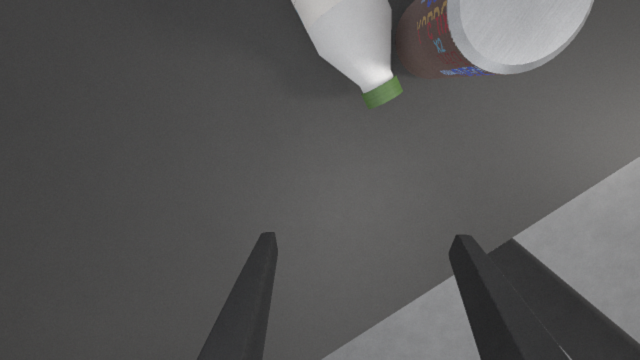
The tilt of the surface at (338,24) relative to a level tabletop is 20 deg.
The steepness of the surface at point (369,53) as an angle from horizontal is 26 deg.
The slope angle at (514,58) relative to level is 0 deg.
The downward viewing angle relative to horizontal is 72 deg.
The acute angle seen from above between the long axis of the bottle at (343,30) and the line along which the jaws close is 61 deg.
